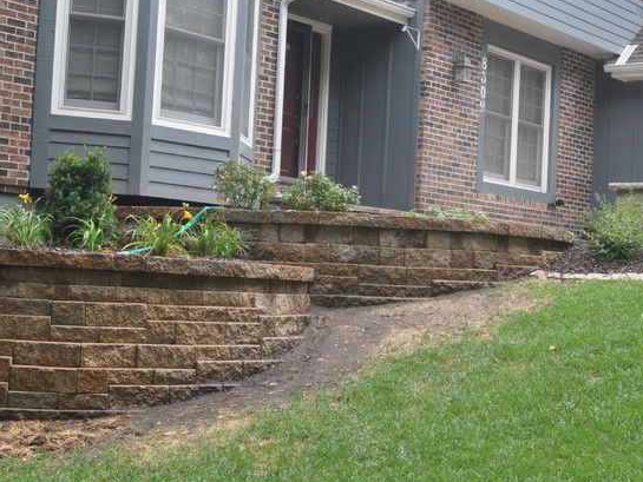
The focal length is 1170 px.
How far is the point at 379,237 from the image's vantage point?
978 cm

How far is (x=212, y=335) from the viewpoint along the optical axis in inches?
319

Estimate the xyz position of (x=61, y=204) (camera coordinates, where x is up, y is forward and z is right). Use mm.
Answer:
(285, 9381, -2030)

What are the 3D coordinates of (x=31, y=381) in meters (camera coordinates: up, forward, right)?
(-0.90, 7.61, -1.84)

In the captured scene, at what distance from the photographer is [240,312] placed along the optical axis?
832 cm

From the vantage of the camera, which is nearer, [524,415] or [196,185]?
[524,415]

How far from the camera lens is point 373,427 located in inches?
269

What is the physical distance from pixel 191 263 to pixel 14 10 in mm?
3665

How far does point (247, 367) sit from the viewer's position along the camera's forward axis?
818 cm

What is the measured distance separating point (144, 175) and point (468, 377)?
4.45 meters

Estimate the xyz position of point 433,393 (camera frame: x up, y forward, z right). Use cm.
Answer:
(-96, 735, 71)

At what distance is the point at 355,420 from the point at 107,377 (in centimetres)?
174

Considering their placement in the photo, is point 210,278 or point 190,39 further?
point 190,39

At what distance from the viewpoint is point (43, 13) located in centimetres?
1063

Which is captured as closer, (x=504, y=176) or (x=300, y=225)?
(x=300, y=225)

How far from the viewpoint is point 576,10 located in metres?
15.9

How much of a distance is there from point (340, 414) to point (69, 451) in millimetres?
1605

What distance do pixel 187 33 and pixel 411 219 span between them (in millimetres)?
3015

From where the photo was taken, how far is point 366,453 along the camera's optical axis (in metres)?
6.45

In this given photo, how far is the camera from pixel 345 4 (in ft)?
44.2

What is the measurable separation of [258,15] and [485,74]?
3.69 meters

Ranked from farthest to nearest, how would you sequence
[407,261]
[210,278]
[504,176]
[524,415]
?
[504,176], [407,261], [210,278], [524,415]

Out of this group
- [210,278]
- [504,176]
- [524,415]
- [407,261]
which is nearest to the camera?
[524,415]
